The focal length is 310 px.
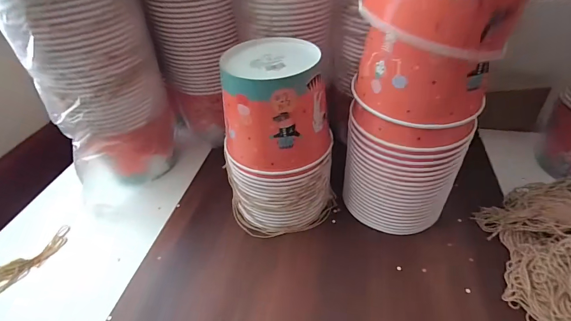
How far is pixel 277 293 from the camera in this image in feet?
1.439

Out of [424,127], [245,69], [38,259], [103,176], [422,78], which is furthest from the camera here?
[103,176]

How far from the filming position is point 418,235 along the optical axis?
491 mm

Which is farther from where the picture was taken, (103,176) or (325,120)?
(103,176)

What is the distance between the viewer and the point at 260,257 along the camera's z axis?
482 mm

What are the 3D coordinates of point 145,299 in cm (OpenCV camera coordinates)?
(-19.7, 19.6, 43.8)

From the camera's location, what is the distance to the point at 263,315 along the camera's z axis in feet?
1.369

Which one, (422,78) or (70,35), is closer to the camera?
(422,78)

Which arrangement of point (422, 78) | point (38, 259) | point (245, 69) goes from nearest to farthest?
point (422, 78)
point (245, 69)
point (38, 259)

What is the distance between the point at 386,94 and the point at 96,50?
414mm

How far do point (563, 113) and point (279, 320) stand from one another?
1.864 feet

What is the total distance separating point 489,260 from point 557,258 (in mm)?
87

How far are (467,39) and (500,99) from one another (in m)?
0.480

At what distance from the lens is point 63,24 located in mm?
422

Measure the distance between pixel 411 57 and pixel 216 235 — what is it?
0.388 metres

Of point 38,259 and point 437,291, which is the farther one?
point 38,259

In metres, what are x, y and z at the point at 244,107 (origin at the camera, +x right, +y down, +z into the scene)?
(-0.051, -0.066, 0.388)

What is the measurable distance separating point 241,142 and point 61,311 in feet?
1.391

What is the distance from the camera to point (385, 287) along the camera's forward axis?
1.403 ft

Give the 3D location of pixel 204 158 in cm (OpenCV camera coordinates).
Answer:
(-17.8, -0.4, 68.4)

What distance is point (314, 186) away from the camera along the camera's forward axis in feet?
1.519

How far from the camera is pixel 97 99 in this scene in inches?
18.74

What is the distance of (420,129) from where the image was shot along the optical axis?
36.4 cm
